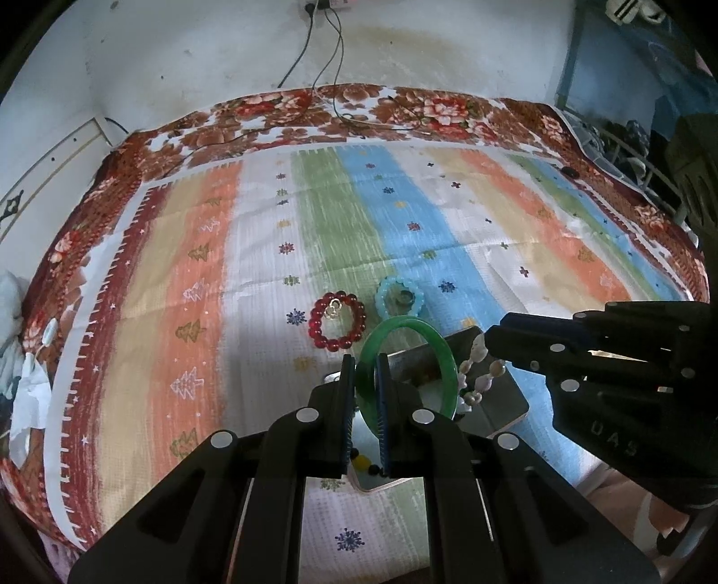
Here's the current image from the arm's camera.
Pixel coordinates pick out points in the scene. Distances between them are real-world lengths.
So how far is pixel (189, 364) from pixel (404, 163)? 56.1 centimeters
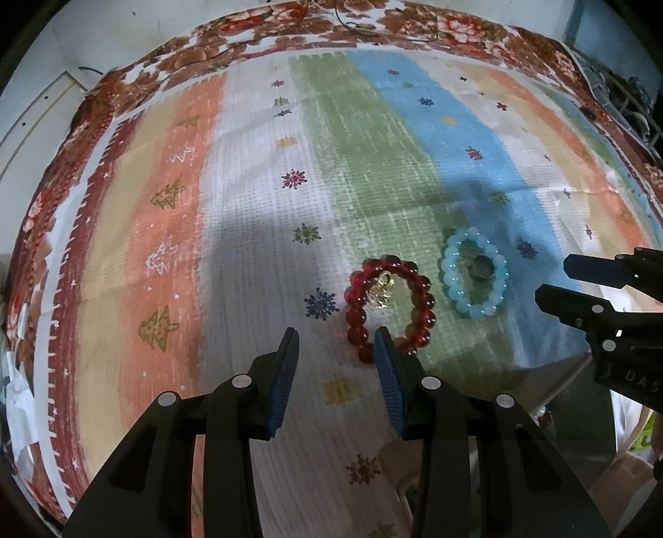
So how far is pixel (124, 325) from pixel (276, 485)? 17.6 centimeters
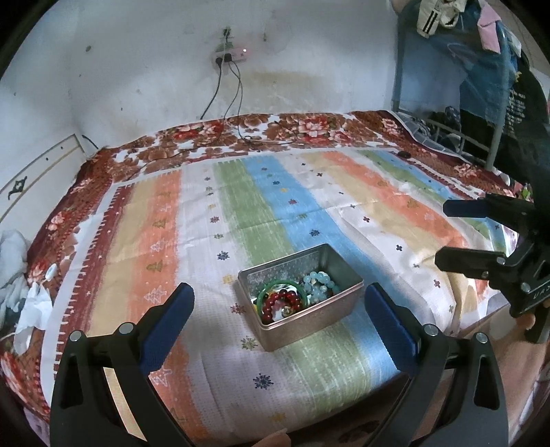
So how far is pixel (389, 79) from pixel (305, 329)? 167.7 centimeters
